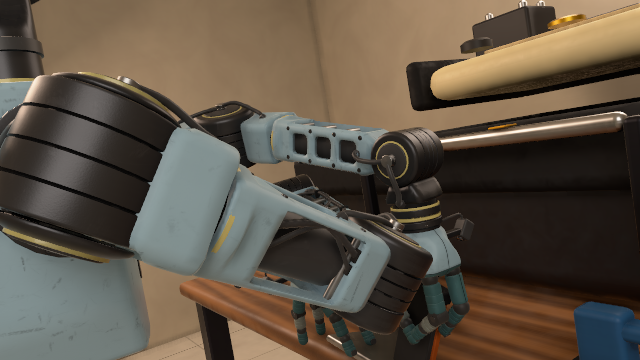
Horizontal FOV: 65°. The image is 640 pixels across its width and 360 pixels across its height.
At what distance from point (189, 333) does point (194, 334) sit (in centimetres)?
3.6

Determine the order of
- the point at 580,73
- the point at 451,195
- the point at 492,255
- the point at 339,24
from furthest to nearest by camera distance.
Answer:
the point at 339,24 → the point at 580,73 → the point at 451,195 → the point at 492,255

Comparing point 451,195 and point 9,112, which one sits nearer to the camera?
point 9,112

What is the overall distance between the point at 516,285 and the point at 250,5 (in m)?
3.25

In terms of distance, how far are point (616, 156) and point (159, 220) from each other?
0.63 m

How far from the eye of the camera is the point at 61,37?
117.68 inches

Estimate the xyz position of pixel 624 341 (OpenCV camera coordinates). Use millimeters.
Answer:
(319, 169, 522)

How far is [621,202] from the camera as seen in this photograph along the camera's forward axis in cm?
70.7

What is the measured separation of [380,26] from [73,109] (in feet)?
10.81

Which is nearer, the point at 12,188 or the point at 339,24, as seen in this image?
the point at 12,188

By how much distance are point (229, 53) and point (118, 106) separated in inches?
136.21

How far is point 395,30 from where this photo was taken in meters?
3.25

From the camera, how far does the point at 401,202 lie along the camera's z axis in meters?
0.57

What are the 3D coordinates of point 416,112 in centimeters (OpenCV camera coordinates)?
(62.4, -43.6, 321.9)

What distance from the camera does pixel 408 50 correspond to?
10.441 ft

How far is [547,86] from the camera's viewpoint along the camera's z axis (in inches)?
79.34

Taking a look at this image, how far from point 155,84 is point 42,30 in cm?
69.8

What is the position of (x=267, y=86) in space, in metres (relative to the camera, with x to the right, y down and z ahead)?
(-0.393, -0.700, 3.731)

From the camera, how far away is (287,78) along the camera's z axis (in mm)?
3827

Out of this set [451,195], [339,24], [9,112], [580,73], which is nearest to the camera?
[9,112]

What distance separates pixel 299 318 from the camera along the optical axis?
79.5cm

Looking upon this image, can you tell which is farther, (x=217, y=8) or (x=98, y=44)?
(x=217, y=8)

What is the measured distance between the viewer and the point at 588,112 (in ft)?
2.32
